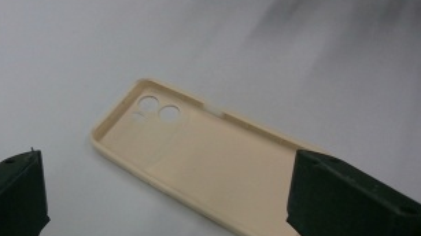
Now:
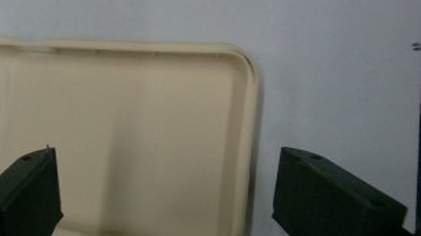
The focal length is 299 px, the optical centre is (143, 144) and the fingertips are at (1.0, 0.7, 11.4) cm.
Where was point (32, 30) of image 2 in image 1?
[213, 102]
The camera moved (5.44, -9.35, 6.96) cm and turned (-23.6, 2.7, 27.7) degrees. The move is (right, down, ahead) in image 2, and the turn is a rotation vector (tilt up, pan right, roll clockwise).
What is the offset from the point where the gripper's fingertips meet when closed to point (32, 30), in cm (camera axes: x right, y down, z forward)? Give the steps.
In image 1: (213, 102)
Lens distortion: small
Without the rotation = (213, 102) rotated by (23.6, -2.7, -27.7) degrees = (145, -65)
Shift in x = 145 - 32 = 113 px
Pixels from centre = 145 - 143 = 2 px
Depth = (focal length · move right - pixels from centre · move ahead) / shift = (299 · 5.44 - 2 · 6.96) / 113 = (1626.56 - 13.92) / 113 = 1612.64 / 113 = 14.3 cm
Right of the camera = (x - centre x) · depth / focal length = (32 - 143) · 14.3 / 299 = -5.3 cm
Down from the camera = (y - centre y) · depth / focal length = (30 - 144) · 14.3 / 299 = -5.5 cm
Offset = (right, down, depth) - fingertips = (-5.3, -5.5, 14.3) - (1.0, 0.7, 11.4) = (-6.3, -6.2, 2.9) cm
Between the fingers? no
